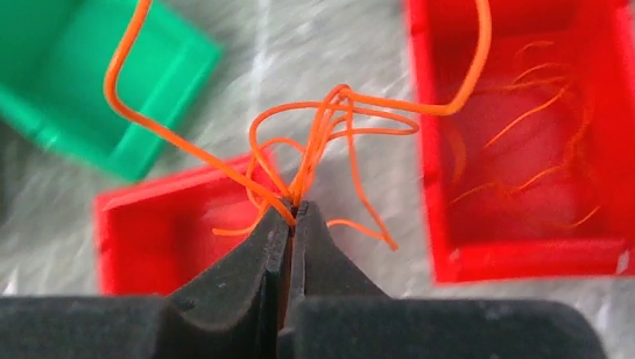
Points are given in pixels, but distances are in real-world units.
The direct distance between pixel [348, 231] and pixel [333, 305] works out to 12.8 in.
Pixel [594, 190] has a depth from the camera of 12.5 in.
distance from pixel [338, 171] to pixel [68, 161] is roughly 9.0 in
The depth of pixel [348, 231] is 14.0 in.
